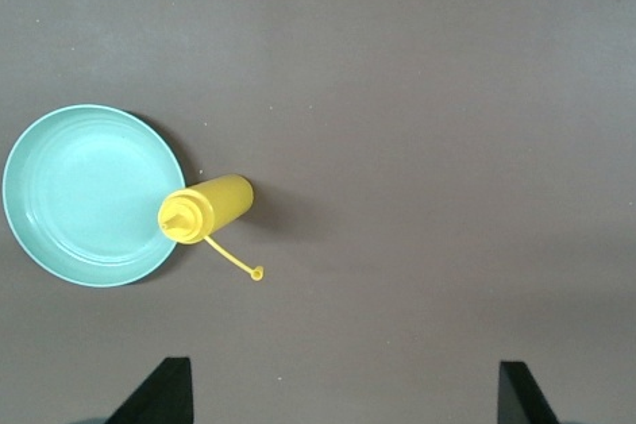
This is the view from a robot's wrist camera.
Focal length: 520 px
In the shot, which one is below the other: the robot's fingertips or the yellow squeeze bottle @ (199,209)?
The robot's fingertips
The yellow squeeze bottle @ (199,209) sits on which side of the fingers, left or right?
Left
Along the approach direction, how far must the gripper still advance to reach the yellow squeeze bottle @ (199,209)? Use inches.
About 10.8 inches
